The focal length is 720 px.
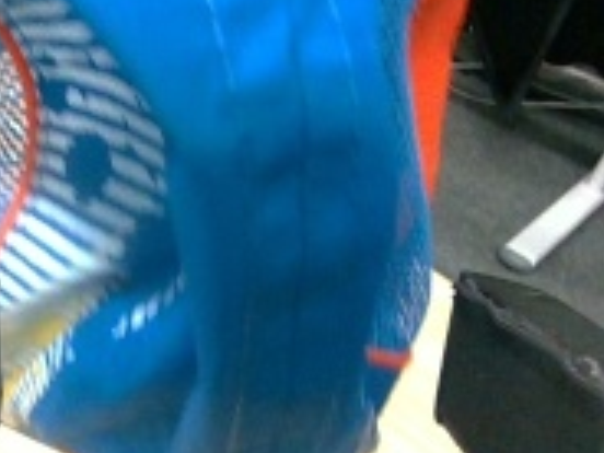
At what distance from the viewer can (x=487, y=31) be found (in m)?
2.099

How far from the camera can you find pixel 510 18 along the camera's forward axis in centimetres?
191.8

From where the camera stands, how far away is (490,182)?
1.879 metres

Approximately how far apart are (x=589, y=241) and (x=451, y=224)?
31.0 centimetres

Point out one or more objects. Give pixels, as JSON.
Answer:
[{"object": "cap", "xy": [244, 142]}]

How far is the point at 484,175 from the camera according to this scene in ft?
6.226

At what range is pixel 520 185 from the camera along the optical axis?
1892 mm

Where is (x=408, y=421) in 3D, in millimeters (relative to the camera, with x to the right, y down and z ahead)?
(63, 118, 445)

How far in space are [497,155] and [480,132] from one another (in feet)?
0.325

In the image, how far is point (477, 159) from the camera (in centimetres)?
194.3

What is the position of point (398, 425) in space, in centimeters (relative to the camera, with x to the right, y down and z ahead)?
(5.6, 12.0, 44.0)

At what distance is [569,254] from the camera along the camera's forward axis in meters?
1.724

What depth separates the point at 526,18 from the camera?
71.65 inches
